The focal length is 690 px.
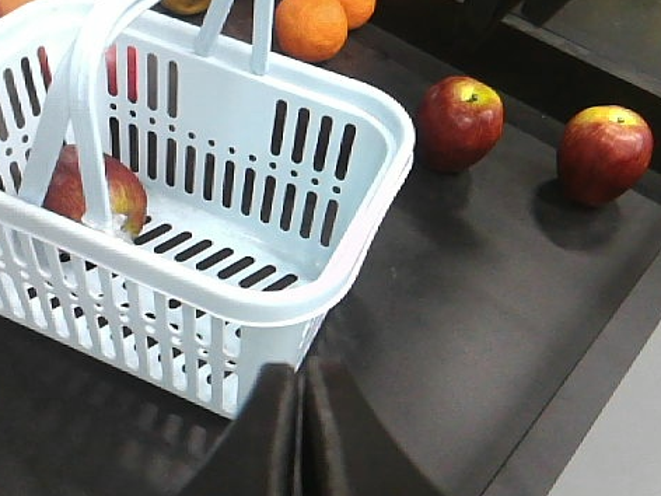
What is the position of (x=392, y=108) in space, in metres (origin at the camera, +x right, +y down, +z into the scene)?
(0.037, -0.083, 0.411)

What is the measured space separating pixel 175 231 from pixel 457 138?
24.0 cm

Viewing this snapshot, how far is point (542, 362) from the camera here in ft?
1.63

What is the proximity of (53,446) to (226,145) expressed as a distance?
22.1cm

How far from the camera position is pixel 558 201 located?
62.2cm

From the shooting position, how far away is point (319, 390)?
0.340ft

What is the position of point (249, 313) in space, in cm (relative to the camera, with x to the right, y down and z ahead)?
(-3.5, 2.9, 30.2)

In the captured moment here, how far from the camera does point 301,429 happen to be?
105mm

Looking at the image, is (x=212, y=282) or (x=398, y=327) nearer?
(x=212, y=282)

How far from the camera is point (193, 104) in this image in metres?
0.47

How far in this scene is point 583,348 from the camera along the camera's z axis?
0.51 meters

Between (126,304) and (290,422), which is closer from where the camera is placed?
(290,422)

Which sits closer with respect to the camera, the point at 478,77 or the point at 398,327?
the point at 398,327

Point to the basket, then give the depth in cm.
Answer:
(331, 229), 51.8 cm

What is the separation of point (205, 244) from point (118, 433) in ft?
0.53

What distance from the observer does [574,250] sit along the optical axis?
1.907 feet

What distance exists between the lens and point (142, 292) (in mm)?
349

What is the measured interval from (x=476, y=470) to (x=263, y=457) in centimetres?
37.6
